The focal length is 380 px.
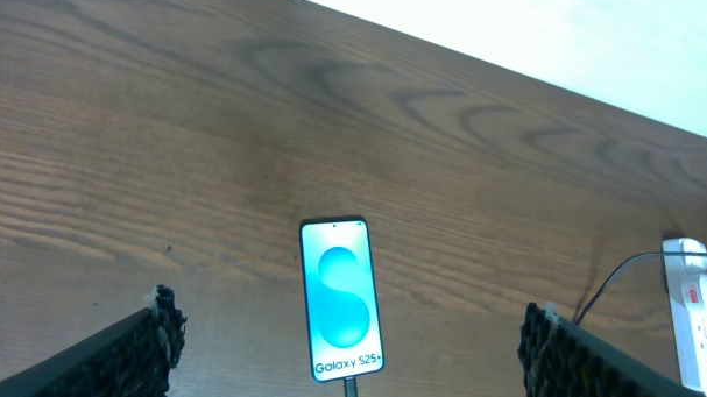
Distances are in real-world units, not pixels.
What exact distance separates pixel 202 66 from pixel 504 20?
373 millimetres

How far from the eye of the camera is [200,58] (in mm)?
419

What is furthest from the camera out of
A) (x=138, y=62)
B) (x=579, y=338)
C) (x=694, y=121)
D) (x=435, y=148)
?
(x=694, y=121)

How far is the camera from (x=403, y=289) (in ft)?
1.389

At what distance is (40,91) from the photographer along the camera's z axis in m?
0.363

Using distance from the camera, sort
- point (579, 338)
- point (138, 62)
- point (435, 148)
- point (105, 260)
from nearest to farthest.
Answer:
point (579, 338) < point (105, 260) < point (138, 62) < point (435, 148)

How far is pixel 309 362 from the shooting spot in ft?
1.230

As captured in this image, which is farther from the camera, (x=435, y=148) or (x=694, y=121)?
(x=694, y=121)

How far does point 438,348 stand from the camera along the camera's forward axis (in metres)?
0.419

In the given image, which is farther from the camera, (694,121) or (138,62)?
(694,121)

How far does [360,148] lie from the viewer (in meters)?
0.450

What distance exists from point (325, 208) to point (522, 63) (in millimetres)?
369

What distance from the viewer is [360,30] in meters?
0.493

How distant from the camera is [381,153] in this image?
458 mm

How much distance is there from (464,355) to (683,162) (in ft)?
1.745

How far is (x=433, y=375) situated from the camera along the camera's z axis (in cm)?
41.0

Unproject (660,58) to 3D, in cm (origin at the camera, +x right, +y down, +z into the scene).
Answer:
(41.7, -18.9, 50.4)

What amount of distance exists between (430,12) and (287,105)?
0.220 metres

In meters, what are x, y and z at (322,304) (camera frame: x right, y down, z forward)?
(-0.032, 0.108, 0.385)

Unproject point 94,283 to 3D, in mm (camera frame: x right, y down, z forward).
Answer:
(-232, 76, 338)

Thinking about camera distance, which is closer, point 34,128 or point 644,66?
point 34,128

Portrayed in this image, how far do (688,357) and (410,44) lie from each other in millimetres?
566

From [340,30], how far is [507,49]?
233 mm
